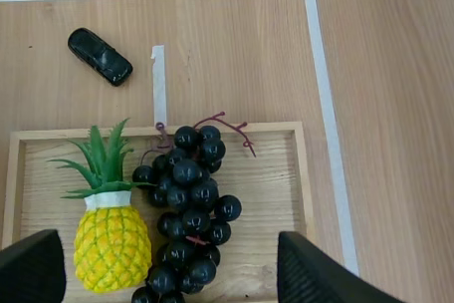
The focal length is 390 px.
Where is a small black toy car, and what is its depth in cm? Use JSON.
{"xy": [100, 57], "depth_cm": 36.4}
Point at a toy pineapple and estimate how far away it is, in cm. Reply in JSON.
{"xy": [113, 238], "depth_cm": 28.1}
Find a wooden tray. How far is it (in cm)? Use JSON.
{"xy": [276, 198], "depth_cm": 35.0}
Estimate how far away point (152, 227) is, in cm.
33.9
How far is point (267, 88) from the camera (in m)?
0.385
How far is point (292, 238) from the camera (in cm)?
10.6
